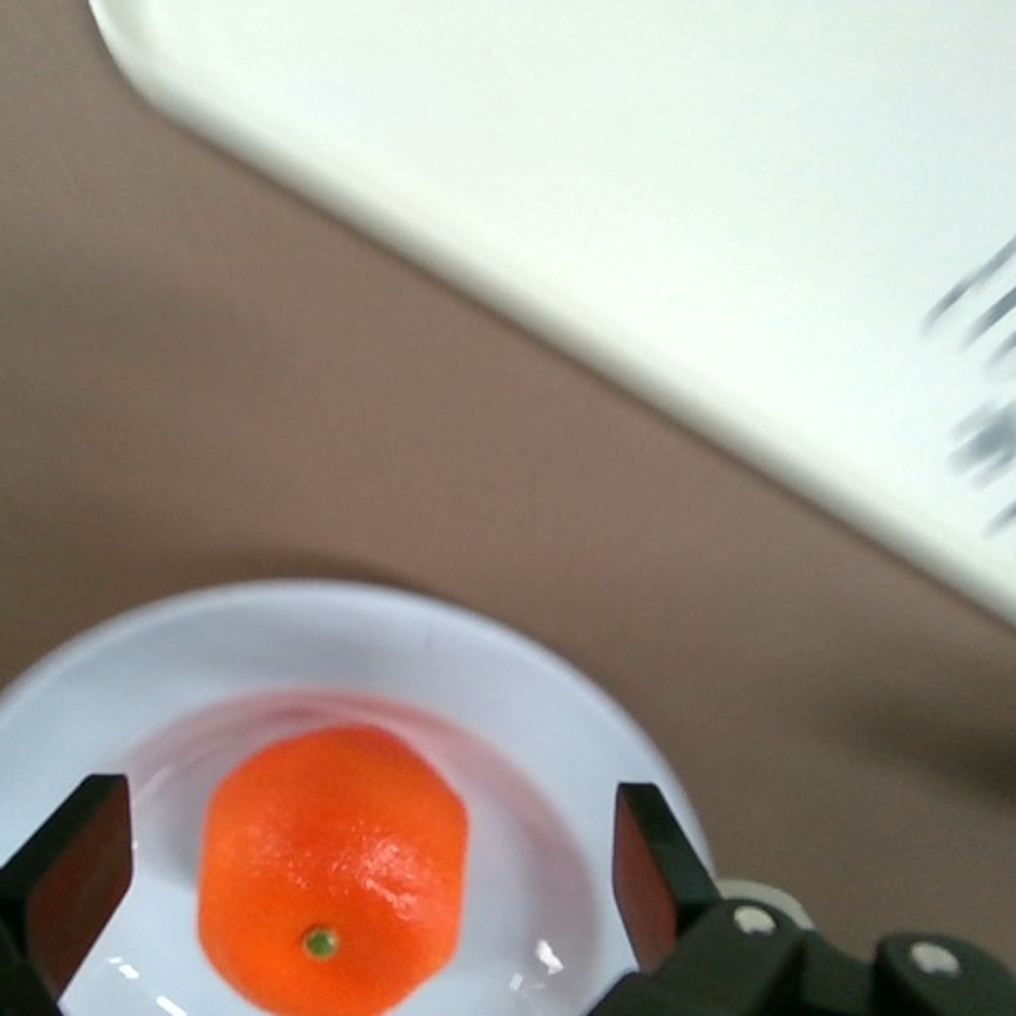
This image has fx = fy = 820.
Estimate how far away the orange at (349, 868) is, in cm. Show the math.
True size: about 6.7 cm
Edges: (202, 868), (466, 868)
Size in the image = 466 - 202 = 264 px
Depth = focal length * true size / size in the image = 820 * 6.7 / 264 = 20.8 cm
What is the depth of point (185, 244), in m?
0.216
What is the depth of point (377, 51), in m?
0.202
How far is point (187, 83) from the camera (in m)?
0.201
